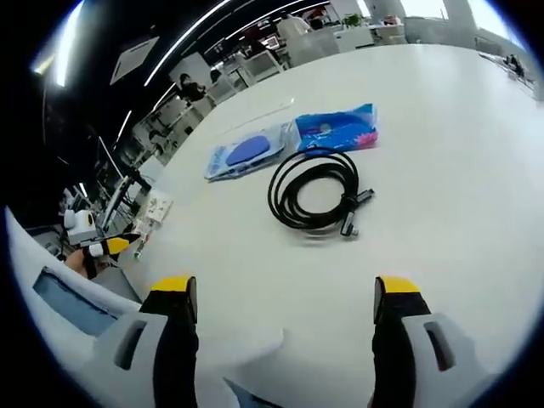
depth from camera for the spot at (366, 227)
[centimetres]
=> 17 centimetres
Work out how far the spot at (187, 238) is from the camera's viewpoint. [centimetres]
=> 31 centimetres
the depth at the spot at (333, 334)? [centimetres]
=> 12 centimetres
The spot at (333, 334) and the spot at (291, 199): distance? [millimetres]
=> 167 millimetres
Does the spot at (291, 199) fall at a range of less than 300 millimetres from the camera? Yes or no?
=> Yes
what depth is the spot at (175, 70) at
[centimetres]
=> 332 centimetres
